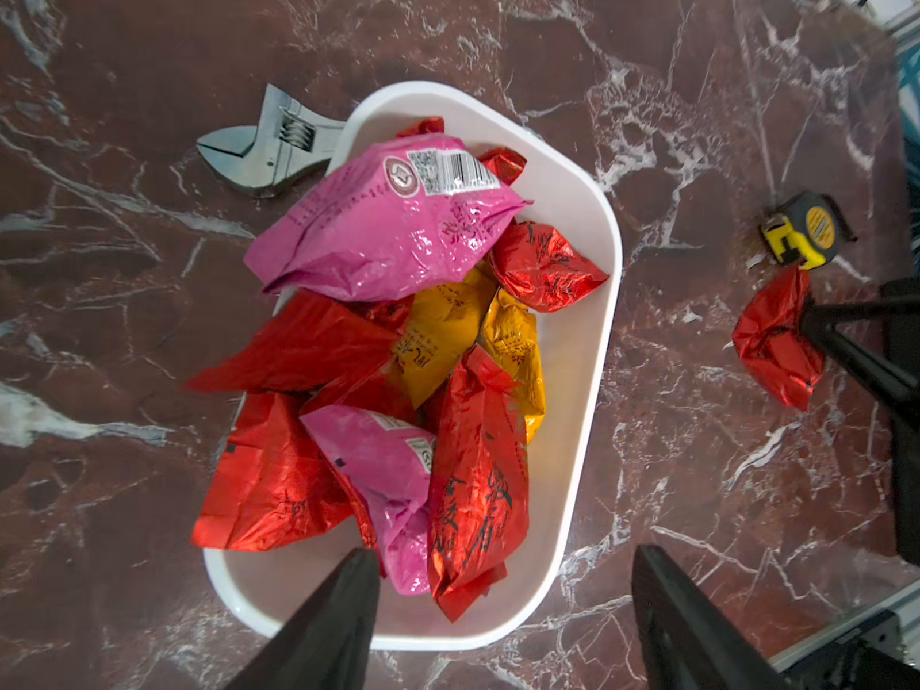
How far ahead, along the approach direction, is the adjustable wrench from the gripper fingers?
165 millimeters
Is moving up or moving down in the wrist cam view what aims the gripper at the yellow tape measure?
Up
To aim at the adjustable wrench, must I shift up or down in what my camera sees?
Up
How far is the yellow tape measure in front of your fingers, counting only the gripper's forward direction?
323 millimeters
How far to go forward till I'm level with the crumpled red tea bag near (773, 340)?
147 millimeters
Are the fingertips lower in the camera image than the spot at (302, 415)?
Yes
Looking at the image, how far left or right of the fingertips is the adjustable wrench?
125 millimeters left
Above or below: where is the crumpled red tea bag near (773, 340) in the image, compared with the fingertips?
Above
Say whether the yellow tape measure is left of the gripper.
No
